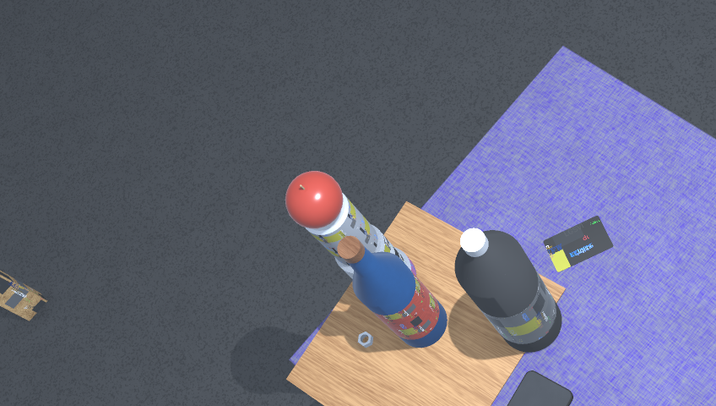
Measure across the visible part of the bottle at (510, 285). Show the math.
Actual size ≈ 8.5 cm
Endpoints: (479, 309), (534, 268)
Size in pixels = √((534 − 479)² + (309 − 268)²) = 69 px
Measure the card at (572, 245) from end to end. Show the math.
Actual size ≈ 8.6 cm
Endpoints: (550, 256), (605, 230)
Size in pixels = √((605 − 550)² + (256 − 230)²) = 61 px
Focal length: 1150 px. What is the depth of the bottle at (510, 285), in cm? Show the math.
Depth = focal length × actual size / size in pixels = 1150 × 8.5 / 69 = 141.7 cm
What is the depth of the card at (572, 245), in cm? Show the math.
Depth = focal length × actual size / size in pixels = 1150 × 8.6 / 61 = 162.1 cm
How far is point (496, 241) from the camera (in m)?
1.365
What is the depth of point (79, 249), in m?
2.787
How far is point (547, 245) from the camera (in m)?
1.637
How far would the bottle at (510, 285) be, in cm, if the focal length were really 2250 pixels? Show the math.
Depth = focal length × actual size / size in pixels = 2250 × 8.5 / 69 = 277.2 cm
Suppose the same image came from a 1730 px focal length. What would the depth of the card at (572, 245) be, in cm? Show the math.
Depth = focal length × actual size / size in pixels = 1730 × 8.6 / 61 = 243.9 cm
